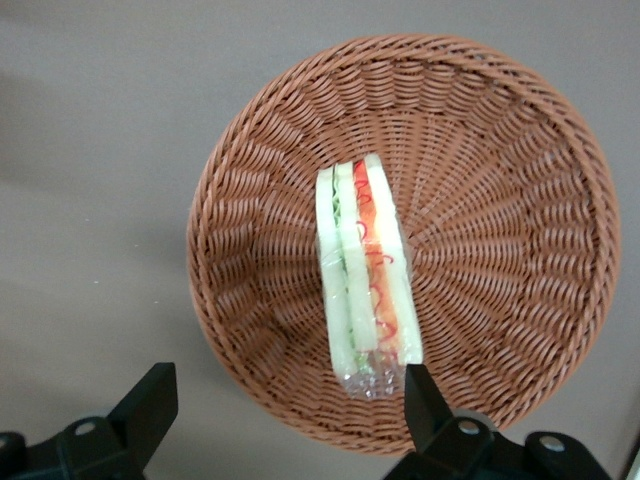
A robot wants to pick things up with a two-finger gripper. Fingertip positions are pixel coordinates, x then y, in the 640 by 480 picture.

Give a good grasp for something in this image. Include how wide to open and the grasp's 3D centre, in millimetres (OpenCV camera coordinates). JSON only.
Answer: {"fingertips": [[300, 301], [434, 297]], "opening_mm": 77, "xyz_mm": [26, 31, 224]}

